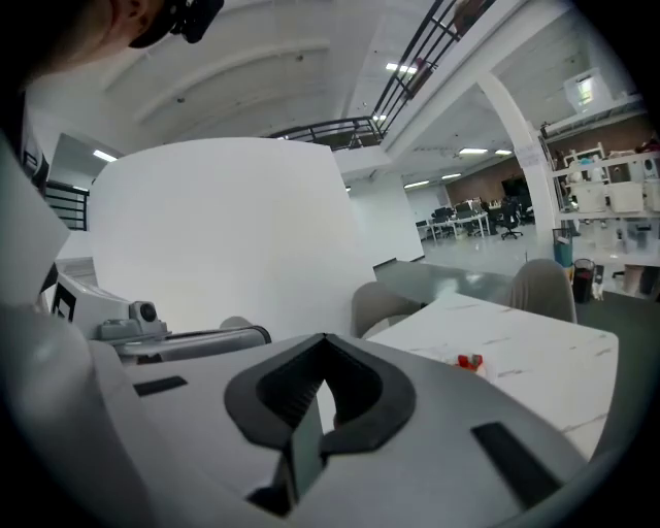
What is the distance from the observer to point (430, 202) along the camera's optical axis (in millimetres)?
5453

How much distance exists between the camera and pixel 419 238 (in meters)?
4.531

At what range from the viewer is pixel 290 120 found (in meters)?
4.658

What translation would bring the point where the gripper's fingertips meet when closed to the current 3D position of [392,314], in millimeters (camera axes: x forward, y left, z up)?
(829, -419, -287)

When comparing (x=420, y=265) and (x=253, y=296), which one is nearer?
(x=253, y=296)

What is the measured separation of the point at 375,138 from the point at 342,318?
386.3 cm

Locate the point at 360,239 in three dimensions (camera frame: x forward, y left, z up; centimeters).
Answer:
(142.7, -29.8, 20.2)

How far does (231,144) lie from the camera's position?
1.189m

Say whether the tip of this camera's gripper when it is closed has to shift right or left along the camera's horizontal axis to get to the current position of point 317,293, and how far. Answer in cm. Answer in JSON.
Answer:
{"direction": "left", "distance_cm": 9.7}

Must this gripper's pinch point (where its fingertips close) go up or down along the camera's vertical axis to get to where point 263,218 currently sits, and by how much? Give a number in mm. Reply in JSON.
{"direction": "up", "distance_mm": 433}

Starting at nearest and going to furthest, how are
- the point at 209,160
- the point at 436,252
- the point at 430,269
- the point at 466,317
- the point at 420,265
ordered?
the point at 466,317 < the point at 209,160 < the point at 430,269 < the point at 420,265 < the point at 436,252

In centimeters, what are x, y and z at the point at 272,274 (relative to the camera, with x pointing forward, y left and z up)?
(133.3, 49.3, -11.9)

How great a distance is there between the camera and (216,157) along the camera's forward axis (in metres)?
1.176

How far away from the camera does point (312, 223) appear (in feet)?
4.403

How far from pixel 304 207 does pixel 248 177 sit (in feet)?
2.002

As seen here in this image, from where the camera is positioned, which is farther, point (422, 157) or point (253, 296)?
point (422, 157)

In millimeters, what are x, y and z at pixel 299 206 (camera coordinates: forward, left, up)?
(1316, 254, 481)

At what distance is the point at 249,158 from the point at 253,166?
0.355 feet

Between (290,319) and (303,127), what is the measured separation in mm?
3672

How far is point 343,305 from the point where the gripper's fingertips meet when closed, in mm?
1395

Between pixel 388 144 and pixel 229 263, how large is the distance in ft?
11.301

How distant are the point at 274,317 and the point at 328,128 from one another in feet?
14.011

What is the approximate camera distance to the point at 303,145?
1.292 m

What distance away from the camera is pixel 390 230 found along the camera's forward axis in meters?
4.452

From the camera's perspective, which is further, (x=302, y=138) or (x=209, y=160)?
(x=302, y=138)

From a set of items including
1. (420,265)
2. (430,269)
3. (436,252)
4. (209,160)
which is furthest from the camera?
(436,252)

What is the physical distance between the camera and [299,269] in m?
1.360
